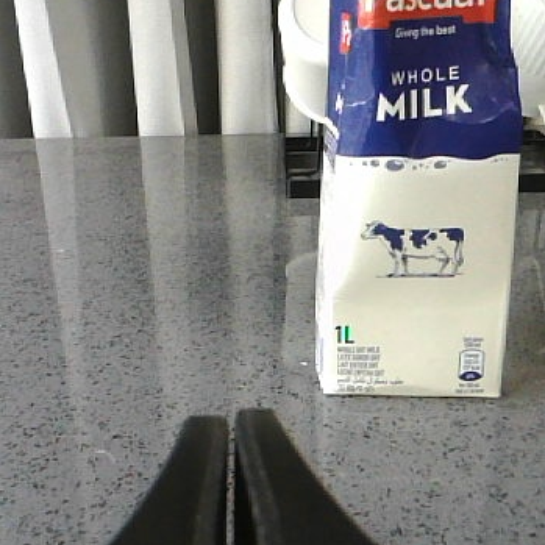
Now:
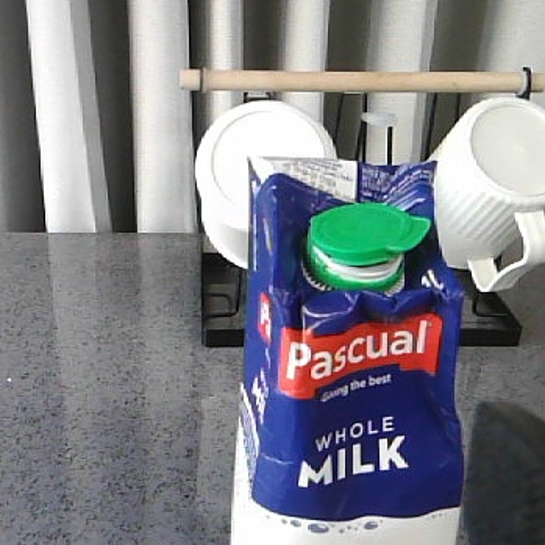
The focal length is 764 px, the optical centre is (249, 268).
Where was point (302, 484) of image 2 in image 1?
[380, 119]
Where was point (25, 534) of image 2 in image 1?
[138, 301]
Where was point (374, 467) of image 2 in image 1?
[442, 111]
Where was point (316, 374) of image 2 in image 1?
[390, 6]
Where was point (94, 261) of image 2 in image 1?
[184, 151]
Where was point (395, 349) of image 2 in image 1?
[459, 1]
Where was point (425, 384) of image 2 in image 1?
[485, 34]
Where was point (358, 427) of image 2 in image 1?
[427, 72]
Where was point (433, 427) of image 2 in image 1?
[494, 76]
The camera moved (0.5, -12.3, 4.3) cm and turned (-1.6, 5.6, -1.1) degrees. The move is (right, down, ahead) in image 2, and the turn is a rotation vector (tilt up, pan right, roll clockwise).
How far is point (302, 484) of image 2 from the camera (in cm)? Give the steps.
Same point in image 1: (380, 119)
Lens distortion: small
With the camera's turn undone = (380, 119) rotated by (1.6, -5.6, 1.1) degrees = (308, 100)
Parallax in y = 100 - 484 = -384 px
Pixels from centre = 100 - 268 = -168 px
Depth = (focal length · move down - pixels from centre · move ahead) / parallax = (764 · (-12.3) - (-168) · 4.3) / (-384) = (-9397.2 - (-722.4)) / (-384) = -8674.8 / (-384) = 22.6 cm
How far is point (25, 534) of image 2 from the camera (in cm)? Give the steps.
Same point in image 1: (138, 301)
Lens distortion: small
With the camera's turn undone = (138, 301) rotated by (1.6, -5.6, 1.1) degrees = (60, 277)
Parallax in y = 277 - 534 = -257 px
Pixels from centre = 277 - 268 = 9 px
Depth = (focal length · move down - pixels from centre · move ahead) / parallax = (764 · (-12.3) - 9 · 4.3) / (-257) = (-9397.2 - 38.7) / (-257) = -9435.9 / (-257) = 36.7 cm
